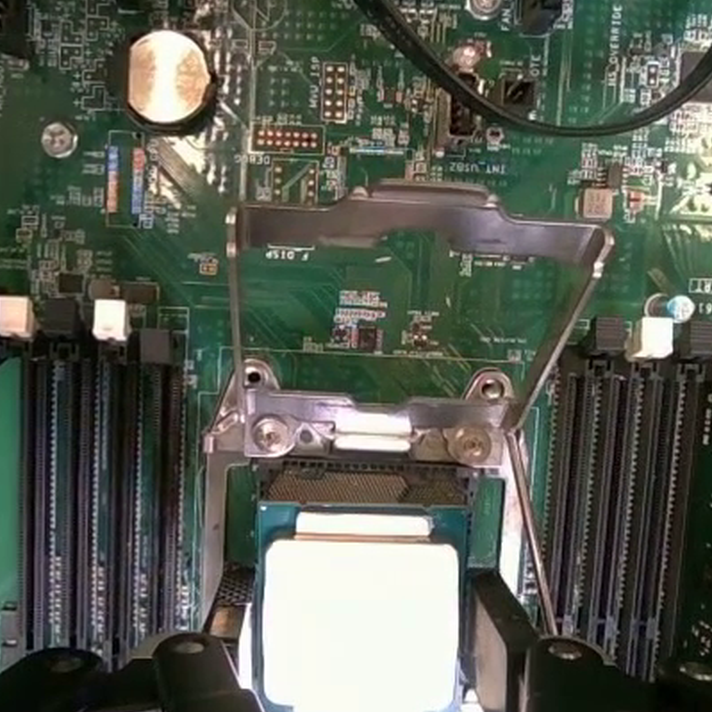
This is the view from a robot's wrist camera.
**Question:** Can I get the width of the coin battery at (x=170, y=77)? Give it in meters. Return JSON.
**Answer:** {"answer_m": 0.020}

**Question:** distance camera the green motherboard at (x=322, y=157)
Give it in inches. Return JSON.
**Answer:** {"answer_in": 6.3}

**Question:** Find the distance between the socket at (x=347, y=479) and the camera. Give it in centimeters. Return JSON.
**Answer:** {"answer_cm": 15.8}

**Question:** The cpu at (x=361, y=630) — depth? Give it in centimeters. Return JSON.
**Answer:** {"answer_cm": 13.9}

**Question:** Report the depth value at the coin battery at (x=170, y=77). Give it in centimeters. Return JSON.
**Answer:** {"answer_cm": 15.4}

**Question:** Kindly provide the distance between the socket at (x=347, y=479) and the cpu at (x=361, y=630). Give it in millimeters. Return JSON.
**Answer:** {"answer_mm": 33}

